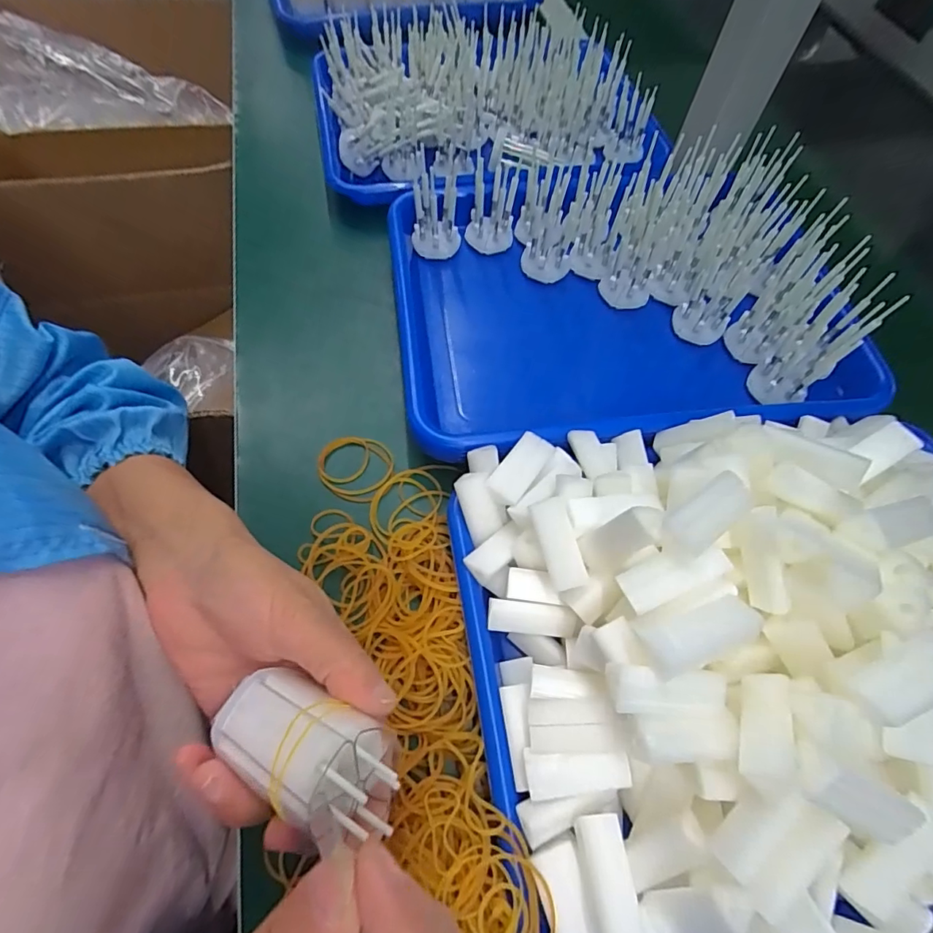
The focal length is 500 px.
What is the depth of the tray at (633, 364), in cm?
37.3
